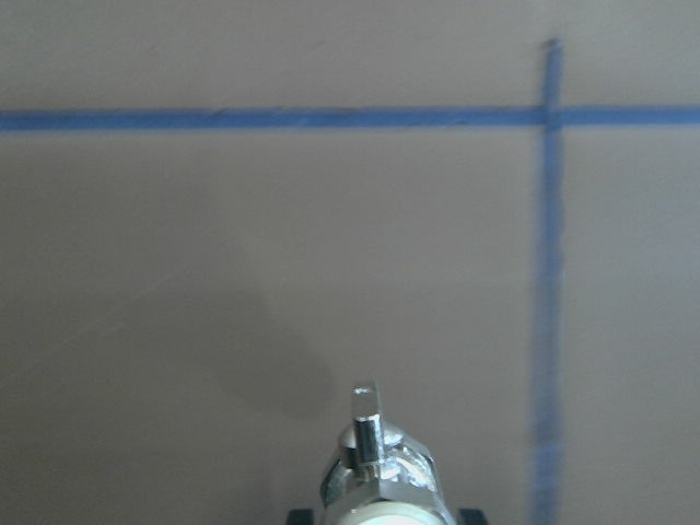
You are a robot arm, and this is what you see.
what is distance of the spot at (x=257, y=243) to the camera 26.3 cm.
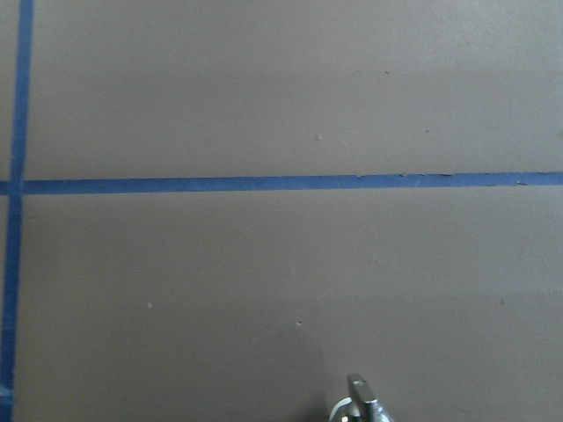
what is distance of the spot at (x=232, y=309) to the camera 27.3 cm.
